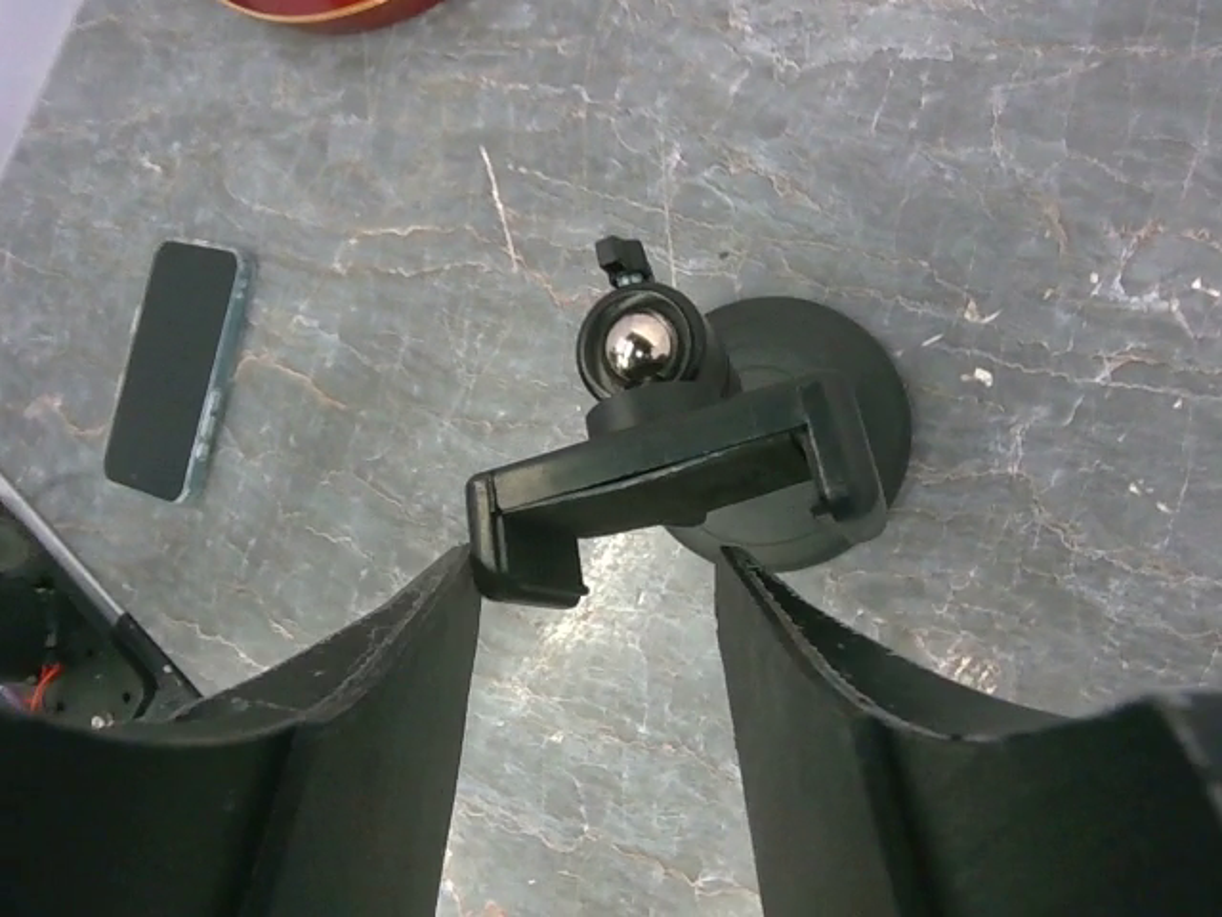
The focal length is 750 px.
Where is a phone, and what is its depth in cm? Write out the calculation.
Position in the image: (193, 314)
Edge pixels: (148, 494), (207, 245)
Size in the image = √((207 - 148)² + (494 - 245)²) = 256 px
Actual size ≈ 14.6 cm
Depth = focal length × actual size / size in the image = 750 × 14.6 / 256 = 42.8 cm
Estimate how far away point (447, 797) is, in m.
0.12
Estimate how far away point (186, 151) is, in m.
0.45
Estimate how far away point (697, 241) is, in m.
0.33
